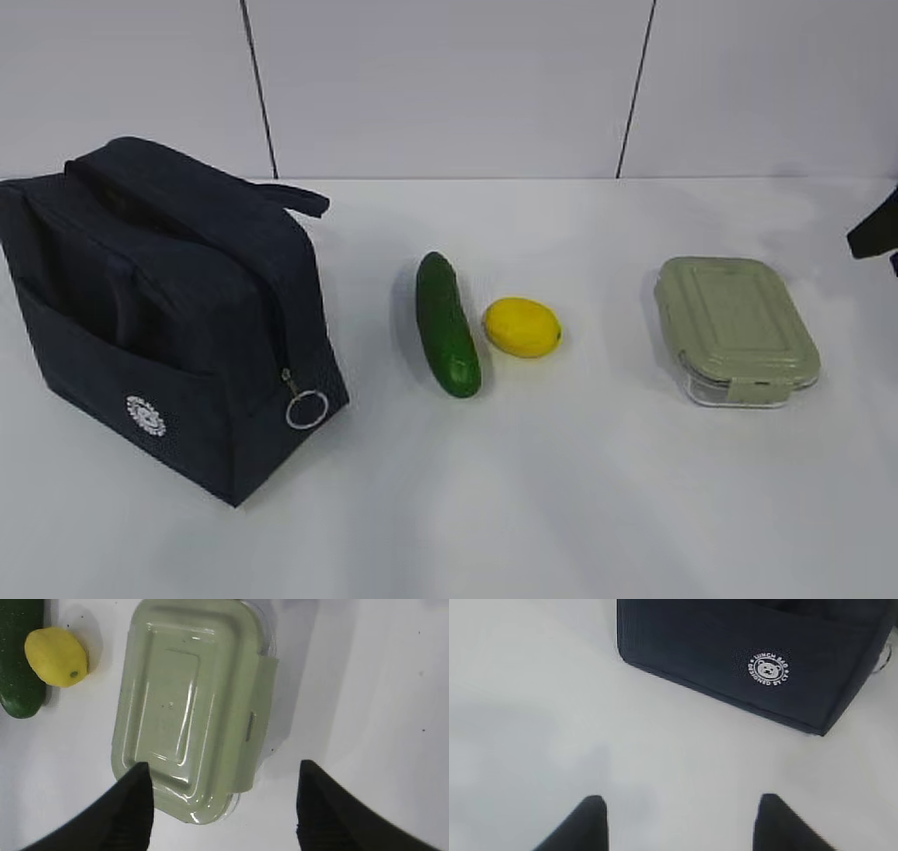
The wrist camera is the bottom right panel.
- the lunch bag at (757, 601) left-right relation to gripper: Right
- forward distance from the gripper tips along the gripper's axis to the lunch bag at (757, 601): 25 centimeters
